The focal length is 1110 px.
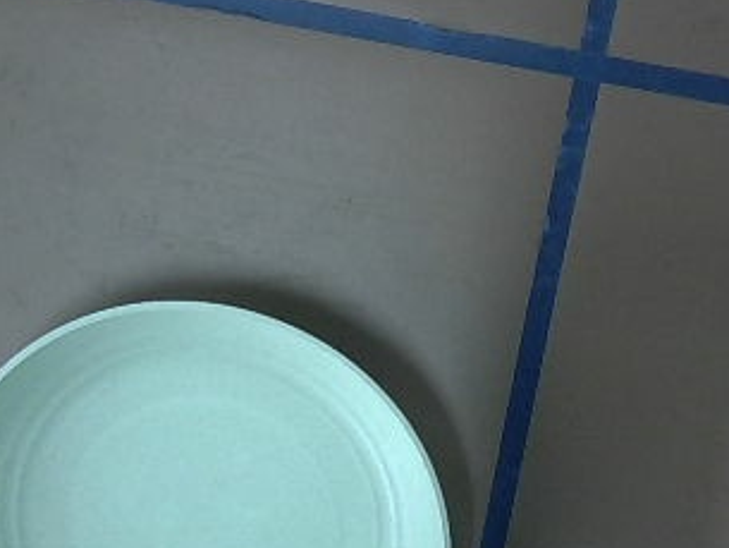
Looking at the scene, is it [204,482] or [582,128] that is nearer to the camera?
[582,128]

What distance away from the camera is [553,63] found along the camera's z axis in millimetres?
405

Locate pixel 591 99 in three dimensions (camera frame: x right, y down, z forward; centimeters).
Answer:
(8.4, -6.5, 40.6)

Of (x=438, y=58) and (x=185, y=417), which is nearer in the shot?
(x=438, y=58)

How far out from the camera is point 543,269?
42.1cm

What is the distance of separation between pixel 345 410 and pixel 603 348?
10.4 centimetres

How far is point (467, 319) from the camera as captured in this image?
1.404 feet

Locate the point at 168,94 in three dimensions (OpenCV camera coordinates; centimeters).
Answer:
(-7.3, -6.7, 42.2)

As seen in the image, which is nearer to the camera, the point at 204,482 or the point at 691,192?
the point at 691,192

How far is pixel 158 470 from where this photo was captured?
1.474ft

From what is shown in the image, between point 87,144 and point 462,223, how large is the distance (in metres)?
0.145

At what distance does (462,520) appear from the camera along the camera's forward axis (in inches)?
17.51

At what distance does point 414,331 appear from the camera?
43.1 centimetres

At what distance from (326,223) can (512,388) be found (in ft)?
0.319

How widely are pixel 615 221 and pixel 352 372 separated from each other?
0.375ft

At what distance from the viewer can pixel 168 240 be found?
43.4 centimetres

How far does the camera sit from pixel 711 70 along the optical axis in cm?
40.0

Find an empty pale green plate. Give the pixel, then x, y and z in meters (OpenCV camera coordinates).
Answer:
[190,539], at (-0.071, 0.108, 0.454)
